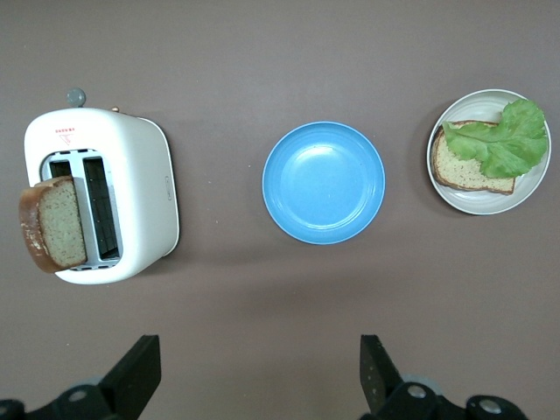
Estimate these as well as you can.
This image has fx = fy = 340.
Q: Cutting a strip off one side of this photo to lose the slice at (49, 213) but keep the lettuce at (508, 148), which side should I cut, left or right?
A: left
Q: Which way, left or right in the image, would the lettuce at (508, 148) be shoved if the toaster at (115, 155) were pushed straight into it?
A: right
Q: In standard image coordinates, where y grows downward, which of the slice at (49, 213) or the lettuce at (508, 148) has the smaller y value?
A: the lettuce
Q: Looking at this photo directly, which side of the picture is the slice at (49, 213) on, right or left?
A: left
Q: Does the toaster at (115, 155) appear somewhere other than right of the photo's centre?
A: yes
